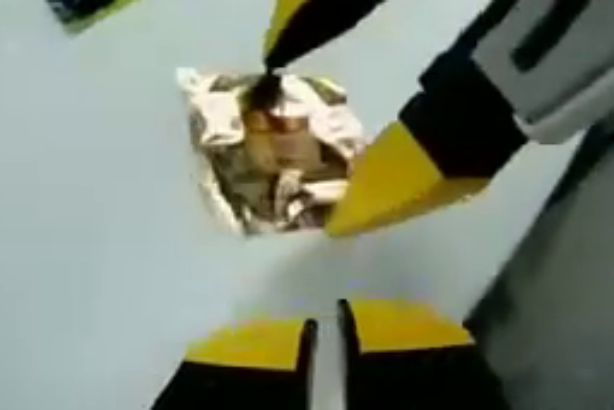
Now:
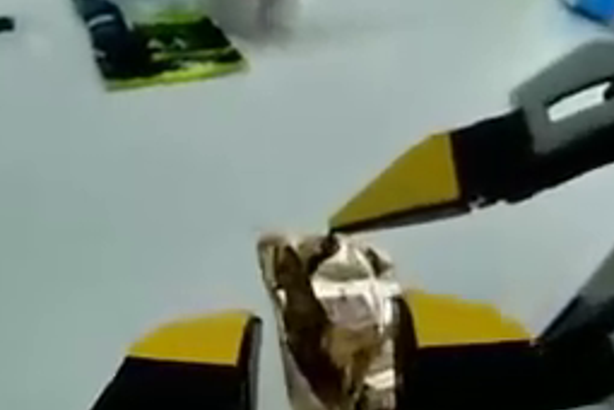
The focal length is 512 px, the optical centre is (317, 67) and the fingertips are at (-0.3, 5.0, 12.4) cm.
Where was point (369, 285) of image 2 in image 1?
[313, 106]
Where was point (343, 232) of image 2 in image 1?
[278, 66]
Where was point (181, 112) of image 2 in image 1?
[148, 21]
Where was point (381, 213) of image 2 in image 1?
[283, 29]
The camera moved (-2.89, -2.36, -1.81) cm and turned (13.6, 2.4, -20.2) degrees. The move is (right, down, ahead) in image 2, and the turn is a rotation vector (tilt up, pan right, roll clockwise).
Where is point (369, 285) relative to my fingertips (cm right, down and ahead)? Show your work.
Match in image 1: (313, 106)
Lens distortion: large, but it mostly cancels out here
Corrected for the turn = (313, 106) rotated by (-13.6, -2.4, 20.2) degrees = (255, 223)
Disparity in x = 255 - 369 = -114 px
Pixels from centre = 255 - 317 = -62 px
Depth = (focal length * move right - pixels from centre * move ahead) / disparity = (512 * (-2.89) - (-62) * (-1.81)) / (-114) = (-1479.68 - 112.22) / (-114) = -1591.9 / (-114) = 14.0 cm
Right of the camera ≈ 1.5 cm
Down from the camera ≈ 6.3 cm
Offset = (right, down, depth) - fingertips = (1.5, 6.3, 14.0) - (-0.3, 5.0, 12.4) = (1.8, 1.3, 1.6) cm
Between the fingers? maybe
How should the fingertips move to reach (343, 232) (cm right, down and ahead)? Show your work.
Match in image 1: (278, 66)
Lens distortion: small
Corrected for the turn = (278, 66) rotated by (-13.6, -2.4, 20.2) degrees = (237, 170)
Disparity in x = 237 - 343 = -106 px
Pixels from centre = 237 - 317 = -80 px
Depth = (focal length * move right - pixels from centre * move ahead) / disparity = (512 * (-2.89) - (-80) * (-1.81)) / (-106) = (-1479.68 - 144.8) / (-106) = -1624.48 / (-106) = 15.3 cm
Right of the camera ≈ 0.8 cm
Down from the camera ≈ 5.1 cm
Offset = (right, down, depth) - fingertips = (0.8, 5.1, 15.3) - (-0.3, 5.0, 12.4) = (1.1, 0.1, 2.9) cm
Between the fingers? no
